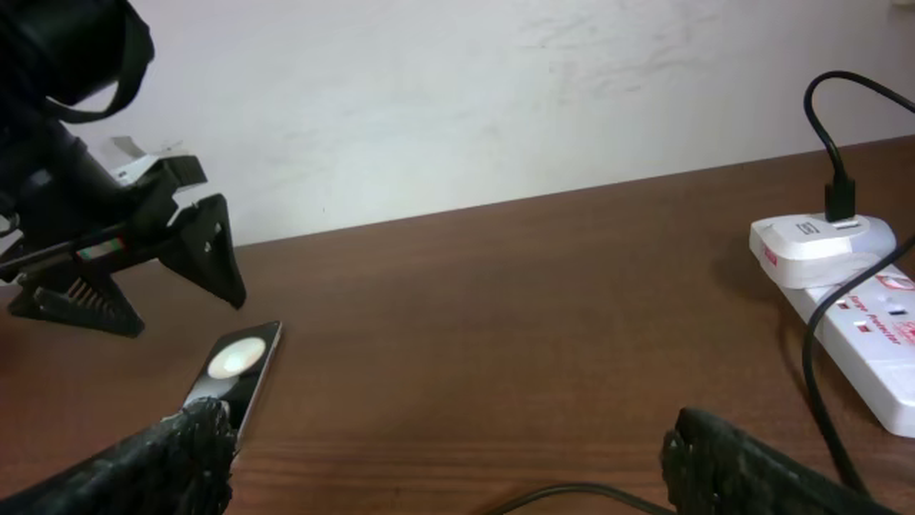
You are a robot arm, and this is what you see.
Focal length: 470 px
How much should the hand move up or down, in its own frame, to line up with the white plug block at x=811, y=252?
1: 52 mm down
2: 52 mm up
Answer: 1
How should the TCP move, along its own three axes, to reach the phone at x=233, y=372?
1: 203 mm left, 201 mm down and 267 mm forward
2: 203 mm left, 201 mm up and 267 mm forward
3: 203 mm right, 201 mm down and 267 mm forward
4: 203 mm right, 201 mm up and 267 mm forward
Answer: 1
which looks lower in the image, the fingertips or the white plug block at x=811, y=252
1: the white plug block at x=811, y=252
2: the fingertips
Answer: 2
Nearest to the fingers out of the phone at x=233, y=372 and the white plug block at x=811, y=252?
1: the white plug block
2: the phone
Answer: 1
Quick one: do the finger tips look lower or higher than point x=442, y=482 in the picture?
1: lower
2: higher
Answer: 2
